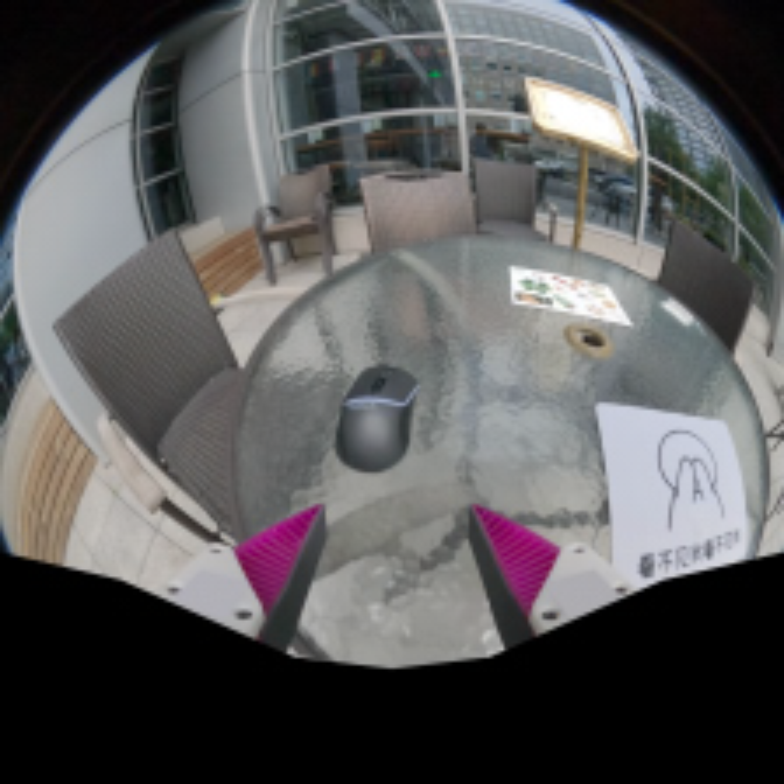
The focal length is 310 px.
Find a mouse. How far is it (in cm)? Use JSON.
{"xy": [372, 428], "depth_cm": 24.6}
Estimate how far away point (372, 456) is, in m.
0.245
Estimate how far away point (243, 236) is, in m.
2.426
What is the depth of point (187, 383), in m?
0.831
